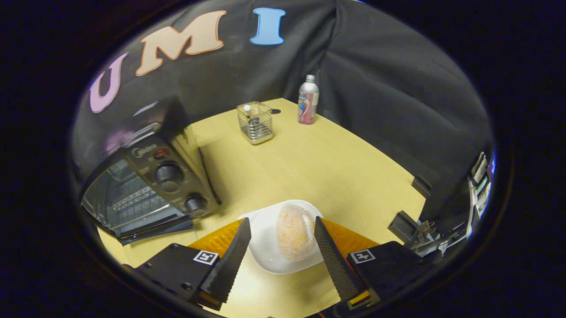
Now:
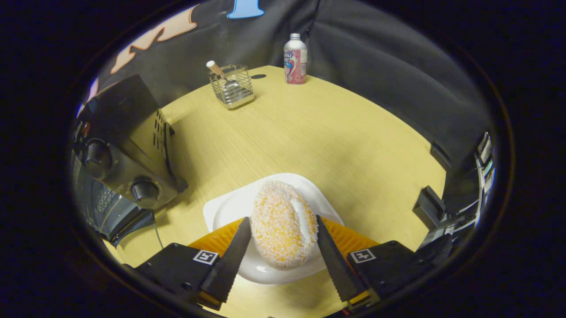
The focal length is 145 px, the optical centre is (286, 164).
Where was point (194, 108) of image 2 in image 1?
[219, 136]
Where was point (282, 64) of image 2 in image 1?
[294, 100]
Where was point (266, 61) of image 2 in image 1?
[281, 93]
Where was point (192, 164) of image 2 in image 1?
[223, 187]
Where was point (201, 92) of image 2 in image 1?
[225, 121]
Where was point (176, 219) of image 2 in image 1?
[209, 226]
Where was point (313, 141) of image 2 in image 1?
[318, 177]
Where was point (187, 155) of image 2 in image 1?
[218, 178]
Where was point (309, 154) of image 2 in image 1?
[314, 187]
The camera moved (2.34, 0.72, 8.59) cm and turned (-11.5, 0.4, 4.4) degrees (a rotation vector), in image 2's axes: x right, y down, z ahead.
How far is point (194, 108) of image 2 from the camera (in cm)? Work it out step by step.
Same point in image 1: (219, 136)
Lens distortion: too large to triangulate
Estimated depth ≈ 31.8 cm
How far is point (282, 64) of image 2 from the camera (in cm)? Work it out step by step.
Same point in image 1: (294, 100)
Lens distortion: too large to triangulate
Estimated depth ≈ 58.4 cm
